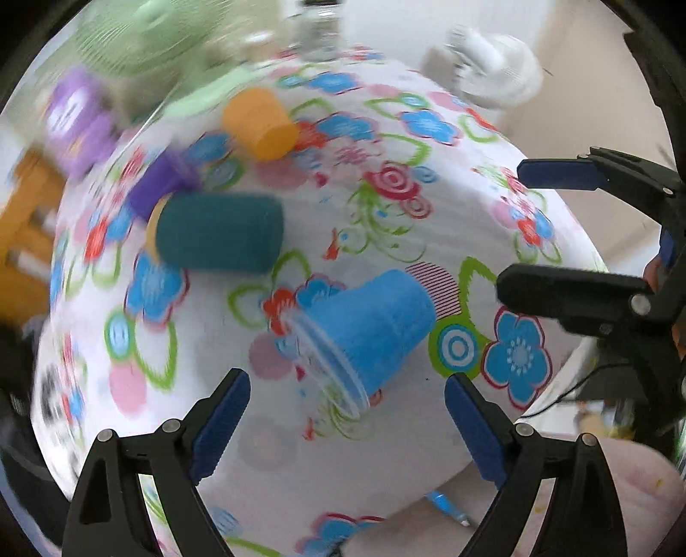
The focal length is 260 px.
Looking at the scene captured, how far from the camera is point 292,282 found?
0.690ft

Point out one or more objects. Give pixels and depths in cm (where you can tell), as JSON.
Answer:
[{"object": "purple cup", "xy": [161, 182], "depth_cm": 17.8}, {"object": "blue cup", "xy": [369, 330], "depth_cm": 13.6}, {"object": "orange cup", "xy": [260, 124], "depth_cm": 20.6}, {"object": "dark green cup", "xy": [219, 234], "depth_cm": 16.8}, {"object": "blue pen", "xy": [446, 508]}, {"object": "flowered tablecloth", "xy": [407, 429], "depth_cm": 17.8}]

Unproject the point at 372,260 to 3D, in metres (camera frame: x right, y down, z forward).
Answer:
(0.023, -0.031, 0.218)

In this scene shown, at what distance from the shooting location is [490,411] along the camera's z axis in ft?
0.253

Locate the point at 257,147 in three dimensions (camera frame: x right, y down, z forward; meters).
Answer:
(-0.086, -0.147, 0.218)

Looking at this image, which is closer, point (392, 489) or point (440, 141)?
point (392, 489)

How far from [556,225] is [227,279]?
1.240 ft

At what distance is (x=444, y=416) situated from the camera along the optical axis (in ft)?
0.593

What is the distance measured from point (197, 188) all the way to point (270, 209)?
9.3 cm

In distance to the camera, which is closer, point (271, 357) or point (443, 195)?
point (271, 357)

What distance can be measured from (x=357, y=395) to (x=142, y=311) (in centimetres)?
21.3

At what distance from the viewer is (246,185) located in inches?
9.46

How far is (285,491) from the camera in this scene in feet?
0.523

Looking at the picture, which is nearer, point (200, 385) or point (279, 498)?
point (279, 498)

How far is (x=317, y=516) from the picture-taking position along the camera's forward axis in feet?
0.501

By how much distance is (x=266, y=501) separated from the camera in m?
0.155

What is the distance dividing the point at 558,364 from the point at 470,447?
20.3 cm

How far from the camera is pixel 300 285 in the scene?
0.210 meters
